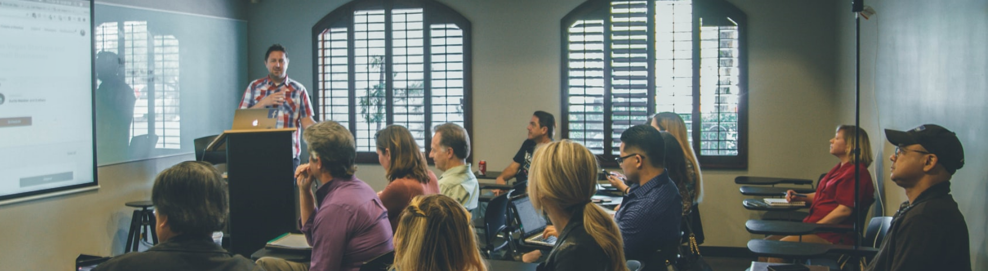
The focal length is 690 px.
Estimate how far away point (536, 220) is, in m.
3.596
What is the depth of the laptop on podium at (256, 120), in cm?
405.5
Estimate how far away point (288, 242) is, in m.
3.221
